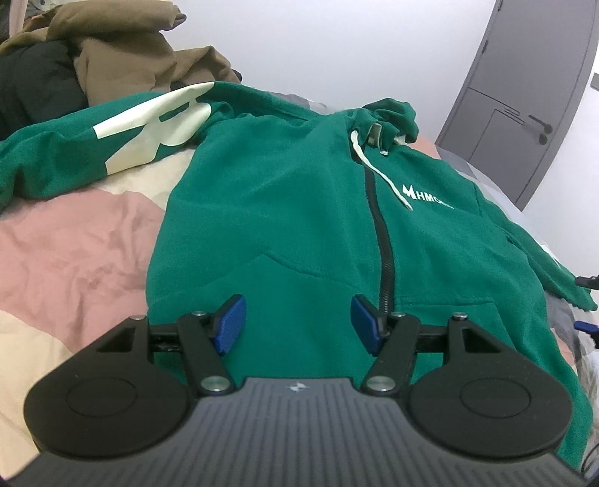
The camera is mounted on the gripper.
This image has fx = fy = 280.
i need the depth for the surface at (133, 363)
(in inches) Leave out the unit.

2.4

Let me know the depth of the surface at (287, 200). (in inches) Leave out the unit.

11.6

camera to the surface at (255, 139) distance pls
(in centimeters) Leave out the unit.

38.0

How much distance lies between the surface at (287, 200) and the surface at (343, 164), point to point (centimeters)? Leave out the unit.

14.3

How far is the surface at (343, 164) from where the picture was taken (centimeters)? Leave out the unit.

39.4

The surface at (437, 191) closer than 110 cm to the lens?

Yep.

